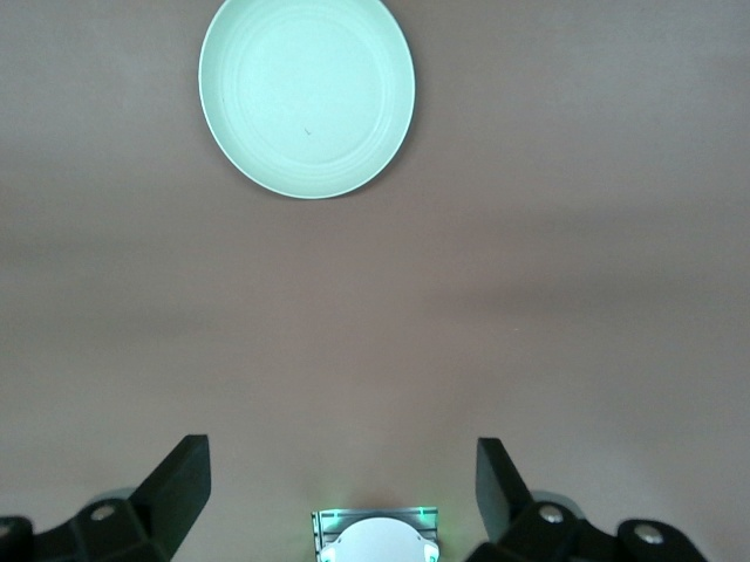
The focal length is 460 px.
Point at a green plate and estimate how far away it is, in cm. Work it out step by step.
Location: (307, 95)
Edge pixels: (200, 100), (415, 100)
Size in the image = 415 - 200 = 215 px
Physical size ≈ 22.9 cm
Depth = focal length * physical size / size in the image = 460 * 22.9 / 215 = 49.0 cm
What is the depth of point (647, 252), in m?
0.565
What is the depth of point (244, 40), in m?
0.474
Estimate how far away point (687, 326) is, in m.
0.601
